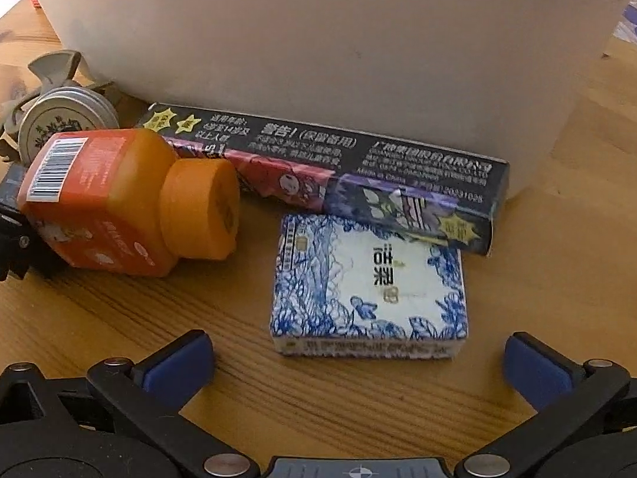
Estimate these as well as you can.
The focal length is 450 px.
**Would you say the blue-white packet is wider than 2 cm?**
Yes.

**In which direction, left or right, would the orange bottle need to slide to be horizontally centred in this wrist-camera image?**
right

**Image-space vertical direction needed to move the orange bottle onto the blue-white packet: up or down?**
down

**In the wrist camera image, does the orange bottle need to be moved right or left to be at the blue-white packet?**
right

